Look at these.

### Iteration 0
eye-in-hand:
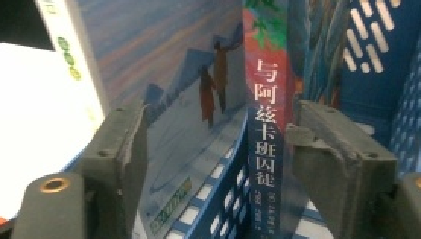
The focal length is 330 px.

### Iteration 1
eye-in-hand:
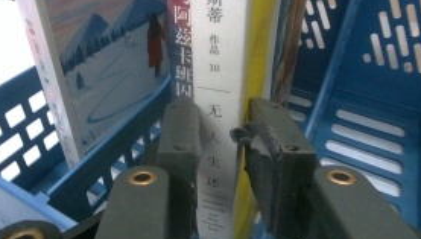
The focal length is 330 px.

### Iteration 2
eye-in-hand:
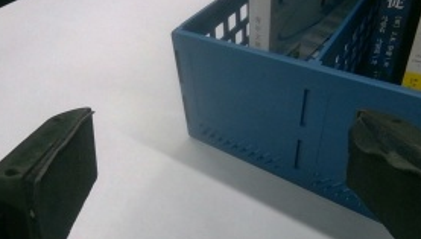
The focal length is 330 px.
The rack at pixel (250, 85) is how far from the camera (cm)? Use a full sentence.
In this image, the depth of the rack at pixel (250, 85) is roughly 18.3 centimetres.
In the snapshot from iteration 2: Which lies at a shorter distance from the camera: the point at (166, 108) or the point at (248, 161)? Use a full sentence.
Checking the point at (166, 108) against the point at (248, 161), the one with less depth is the point at (248, 161).
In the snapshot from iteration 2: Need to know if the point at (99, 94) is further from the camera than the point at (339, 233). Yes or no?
Yes.
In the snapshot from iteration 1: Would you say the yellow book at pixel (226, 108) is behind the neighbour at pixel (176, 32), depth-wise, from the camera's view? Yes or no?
No.
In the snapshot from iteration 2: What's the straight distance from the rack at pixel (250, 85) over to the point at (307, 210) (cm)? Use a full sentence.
The straight-line distance between the rack at pixel (250, 85) and the point at (307, 210) is 8.3 centimetres.
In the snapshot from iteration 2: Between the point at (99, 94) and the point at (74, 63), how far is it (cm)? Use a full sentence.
A string stretched from the point at (74, 63) to the point at (99, 94) would measure 7.1 centimetres.
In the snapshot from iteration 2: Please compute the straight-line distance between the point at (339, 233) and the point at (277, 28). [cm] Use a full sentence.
The point at (277, 28) lies at a distance from the point at (339, 233) of about 13.7 centimetres.
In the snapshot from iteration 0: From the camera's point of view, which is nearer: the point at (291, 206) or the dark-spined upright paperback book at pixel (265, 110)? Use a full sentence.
From the camera's viewpoint, the closer of the point at (291, 206) and the dark-spined upright paperback book at pixel (265, 110) is the dark-spined upright paperback book at pixel (265, 110).
